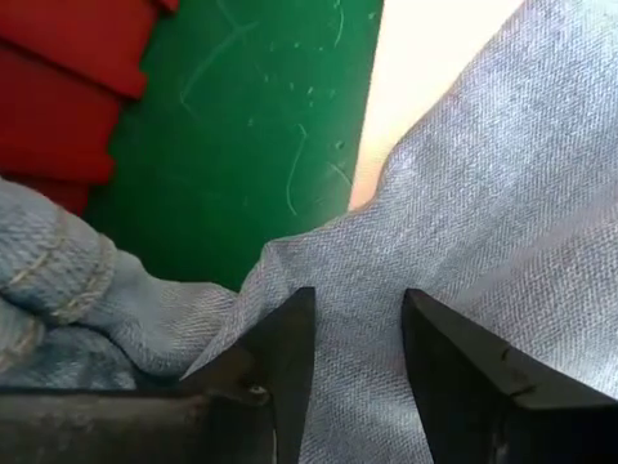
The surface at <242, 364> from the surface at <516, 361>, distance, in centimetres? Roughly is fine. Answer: approx. 4 cm
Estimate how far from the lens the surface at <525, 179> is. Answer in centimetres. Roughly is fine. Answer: approx. 11 cm
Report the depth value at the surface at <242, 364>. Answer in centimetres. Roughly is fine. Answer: approx. 7 cm
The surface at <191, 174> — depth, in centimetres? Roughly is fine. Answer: approx. 15 cm
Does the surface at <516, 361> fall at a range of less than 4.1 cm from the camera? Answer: no
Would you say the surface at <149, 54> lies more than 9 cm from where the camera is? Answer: yes
